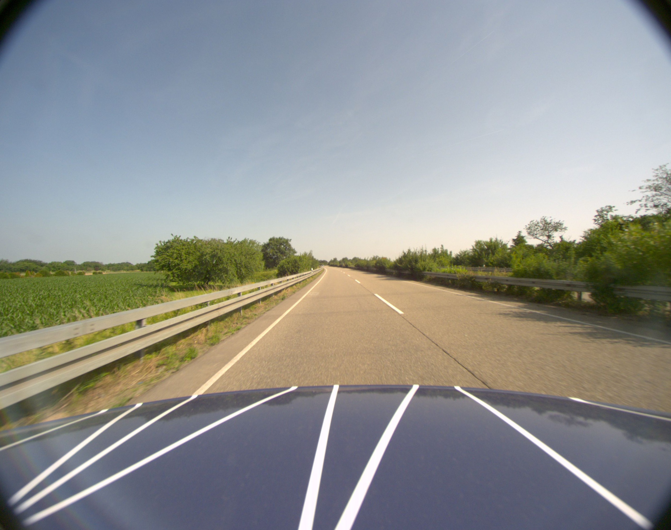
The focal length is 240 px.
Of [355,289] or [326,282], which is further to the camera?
[326,282]

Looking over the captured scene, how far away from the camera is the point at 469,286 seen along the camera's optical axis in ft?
41.8

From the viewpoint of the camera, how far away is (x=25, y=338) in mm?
10422

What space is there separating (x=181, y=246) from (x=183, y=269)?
3876mm

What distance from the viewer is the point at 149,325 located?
3901mm

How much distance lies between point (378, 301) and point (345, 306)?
161 cm

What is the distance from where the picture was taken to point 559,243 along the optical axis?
118 ft

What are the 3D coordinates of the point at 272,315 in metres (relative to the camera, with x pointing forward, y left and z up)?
(8.16, 2.24, -1.66)

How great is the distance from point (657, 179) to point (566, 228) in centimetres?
1203

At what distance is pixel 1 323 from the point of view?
41.8ft

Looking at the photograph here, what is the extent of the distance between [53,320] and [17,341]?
131 inches

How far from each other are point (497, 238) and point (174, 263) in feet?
152

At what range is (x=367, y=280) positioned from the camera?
22.4 metres

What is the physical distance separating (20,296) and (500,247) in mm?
54812

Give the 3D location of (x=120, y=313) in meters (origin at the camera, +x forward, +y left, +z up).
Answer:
(14.91, 13.69, -2.92)

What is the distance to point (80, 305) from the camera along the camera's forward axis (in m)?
18.0

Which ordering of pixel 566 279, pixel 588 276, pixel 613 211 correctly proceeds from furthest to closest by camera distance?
1. pixel 613 211
2. pixel 566 279
3. pixel 588 276

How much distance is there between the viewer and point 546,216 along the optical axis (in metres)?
40.2

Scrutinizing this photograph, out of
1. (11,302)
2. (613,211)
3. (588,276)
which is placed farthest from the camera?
(613,211)

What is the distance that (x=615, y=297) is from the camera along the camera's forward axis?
612cm

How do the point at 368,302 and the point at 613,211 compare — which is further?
the point at 613,211

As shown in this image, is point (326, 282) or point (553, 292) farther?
point (326, 282)

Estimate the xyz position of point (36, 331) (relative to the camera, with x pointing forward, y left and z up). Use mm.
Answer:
(10713, 13634, -2924)
